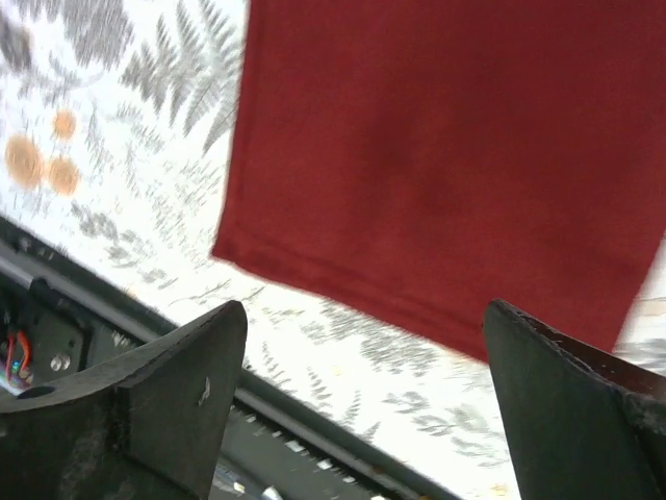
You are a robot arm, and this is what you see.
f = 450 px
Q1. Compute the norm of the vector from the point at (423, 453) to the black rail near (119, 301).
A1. 25.7 centimetres.

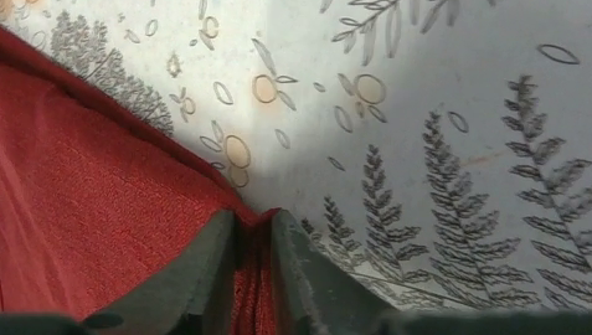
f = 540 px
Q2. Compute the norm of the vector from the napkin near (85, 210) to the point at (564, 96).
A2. 18.1 centimetres.

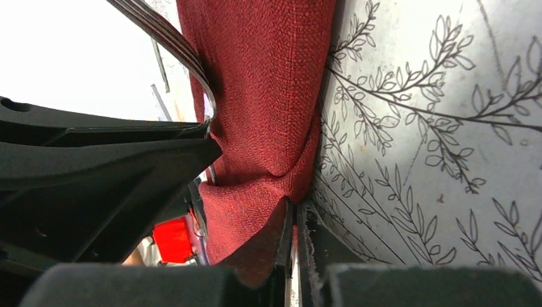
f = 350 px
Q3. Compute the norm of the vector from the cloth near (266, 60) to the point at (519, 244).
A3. 8.2 centimetres.

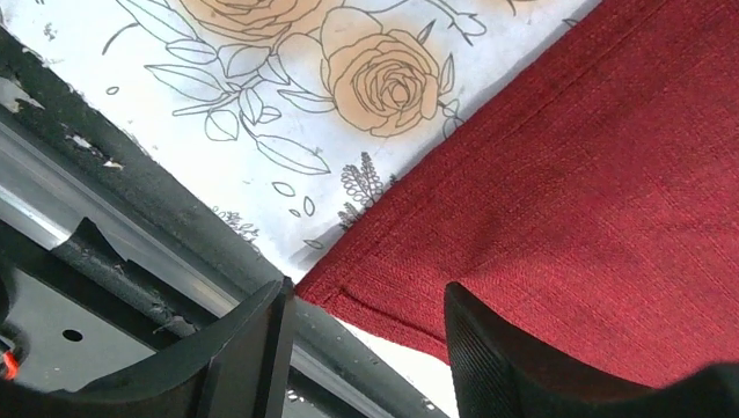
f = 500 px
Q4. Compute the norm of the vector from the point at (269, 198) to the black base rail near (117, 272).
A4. 6.0 centimetres.

